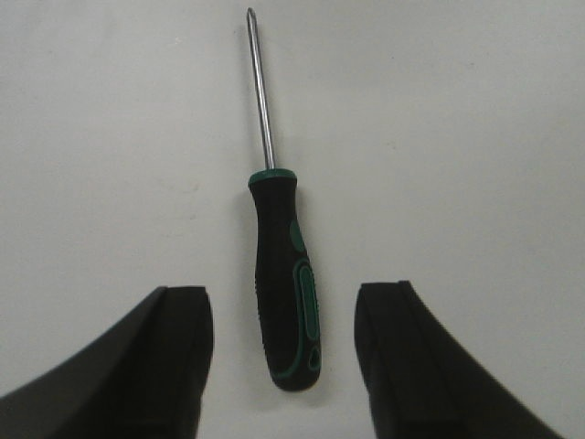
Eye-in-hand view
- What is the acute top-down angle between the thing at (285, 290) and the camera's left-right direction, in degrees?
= 83
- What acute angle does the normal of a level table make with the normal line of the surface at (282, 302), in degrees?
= 9
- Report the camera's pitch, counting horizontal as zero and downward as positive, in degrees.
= 83
